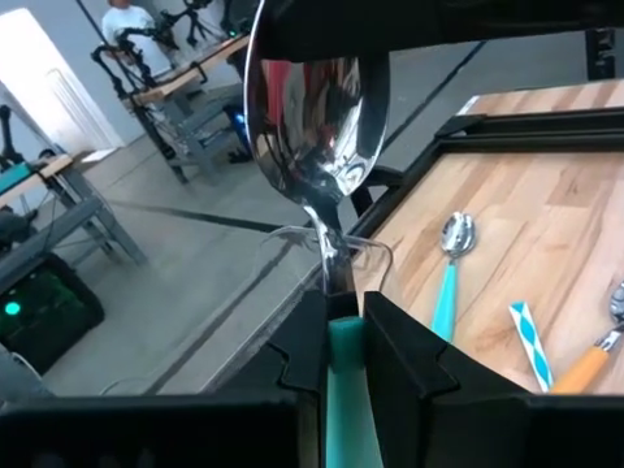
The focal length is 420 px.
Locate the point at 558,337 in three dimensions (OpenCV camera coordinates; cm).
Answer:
(20.1, 8.5, 34.3)

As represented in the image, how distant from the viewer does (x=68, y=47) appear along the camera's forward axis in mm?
4312

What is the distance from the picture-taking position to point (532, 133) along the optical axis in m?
0.570

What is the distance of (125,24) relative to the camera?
342.0cm

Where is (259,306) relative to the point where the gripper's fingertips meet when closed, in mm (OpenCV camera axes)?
(-257, 321, 1874)

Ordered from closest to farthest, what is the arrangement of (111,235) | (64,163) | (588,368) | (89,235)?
(588,368) < (64,163) < (111,235) < (89,235)

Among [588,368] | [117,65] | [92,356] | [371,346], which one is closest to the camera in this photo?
[371,346]

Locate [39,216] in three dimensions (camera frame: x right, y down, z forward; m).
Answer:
(-1.922, -0.123, 2.923)

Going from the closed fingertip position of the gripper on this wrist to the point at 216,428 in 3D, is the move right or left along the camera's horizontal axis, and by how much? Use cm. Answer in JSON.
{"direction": "left", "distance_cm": 1.7}

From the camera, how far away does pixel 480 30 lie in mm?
94

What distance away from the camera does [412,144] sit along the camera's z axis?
252.2 centimetres

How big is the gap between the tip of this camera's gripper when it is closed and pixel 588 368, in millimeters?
279

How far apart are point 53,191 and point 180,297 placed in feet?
3.835

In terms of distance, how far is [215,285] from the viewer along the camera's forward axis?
228.7 centimetres

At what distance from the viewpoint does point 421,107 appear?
2.899m

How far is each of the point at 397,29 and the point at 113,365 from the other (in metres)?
2.348

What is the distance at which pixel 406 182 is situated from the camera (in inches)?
23.71

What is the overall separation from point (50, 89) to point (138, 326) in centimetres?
334.3

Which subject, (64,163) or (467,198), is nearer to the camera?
(467,198)

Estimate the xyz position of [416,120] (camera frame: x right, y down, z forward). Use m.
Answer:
(0.687, -0.746, 2.779)

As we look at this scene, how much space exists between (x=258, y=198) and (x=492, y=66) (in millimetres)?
1871

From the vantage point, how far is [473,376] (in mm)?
64

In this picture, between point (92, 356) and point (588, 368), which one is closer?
point (588, 368)

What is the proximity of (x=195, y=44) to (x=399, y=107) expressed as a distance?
1.862 metres

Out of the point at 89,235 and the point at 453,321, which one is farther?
the point at 89,235

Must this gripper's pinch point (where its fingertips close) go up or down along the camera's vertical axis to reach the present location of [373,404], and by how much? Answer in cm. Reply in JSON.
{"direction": "down", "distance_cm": 1.8}

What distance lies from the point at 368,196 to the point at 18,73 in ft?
15.706
